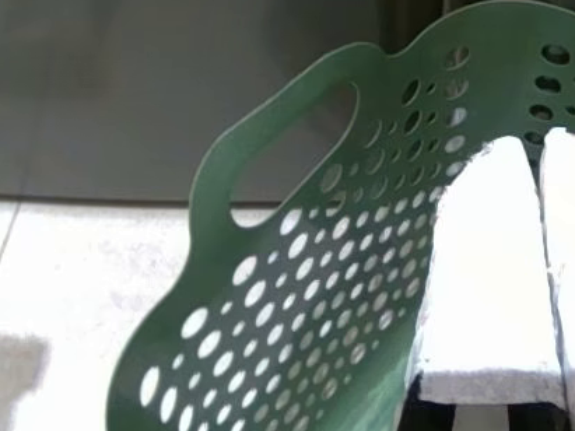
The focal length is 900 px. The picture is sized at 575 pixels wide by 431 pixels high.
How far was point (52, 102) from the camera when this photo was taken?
0.73 metres

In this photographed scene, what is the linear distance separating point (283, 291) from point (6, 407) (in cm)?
32.3

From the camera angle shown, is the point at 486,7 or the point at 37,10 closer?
the point at 486,7

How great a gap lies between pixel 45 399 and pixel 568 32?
50.3cm

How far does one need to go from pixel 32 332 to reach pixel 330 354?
10.66 inches

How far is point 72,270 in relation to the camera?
0.83 metres

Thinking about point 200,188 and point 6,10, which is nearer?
point 200,188

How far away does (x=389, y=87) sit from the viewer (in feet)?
1.77

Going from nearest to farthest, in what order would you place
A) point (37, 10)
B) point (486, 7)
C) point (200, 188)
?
1. point (200, 188)
2. point (486, 7)
3. point (37, 10)

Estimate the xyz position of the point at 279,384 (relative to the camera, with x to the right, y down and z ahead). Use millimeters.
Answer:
(-3, 113, 629)

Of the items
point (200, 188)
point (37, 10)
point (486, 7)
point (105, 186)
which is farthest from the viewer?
point (105, 186)

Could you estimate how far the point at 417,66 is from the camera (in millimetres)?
548

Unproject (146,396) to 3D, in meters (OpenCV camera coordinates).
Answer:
(-0.069, 0.092, 0.488)

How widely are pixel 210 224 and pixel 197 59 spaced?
0.764 feet

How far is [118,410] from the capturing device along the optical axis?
0.46 metres

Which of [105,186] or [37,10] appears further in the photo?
[105,186]

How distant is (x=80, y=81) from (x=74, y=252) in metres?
0.20

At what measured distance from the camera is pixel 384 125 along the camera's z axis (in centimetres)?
55.7

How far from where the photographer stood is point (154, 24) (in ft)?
2.11

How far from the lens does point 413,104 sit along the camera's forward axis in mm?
568

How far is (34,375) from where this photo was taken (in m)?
0.79

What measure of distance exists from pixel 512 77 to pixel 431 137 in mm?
68

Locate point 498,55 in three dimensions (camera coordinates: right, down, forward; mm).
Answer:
(136, -104, 575)
